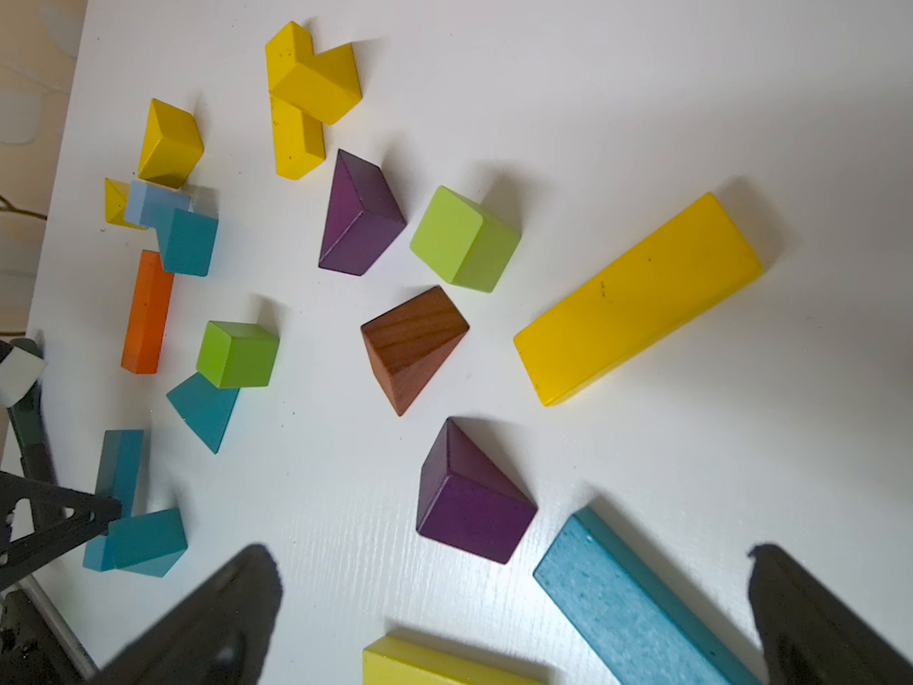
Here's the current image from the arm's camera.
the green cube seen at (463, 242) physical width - 40 mm.
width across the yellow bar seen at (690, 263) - 30 mm.
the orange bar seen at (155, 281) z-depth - 361 mm.
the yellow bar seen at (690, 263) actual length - 87 mm.
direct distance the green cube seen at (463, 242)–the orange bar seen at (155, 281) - 301 mm.
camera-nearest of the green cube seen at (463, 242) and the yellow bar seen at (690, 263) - The yellow bar.
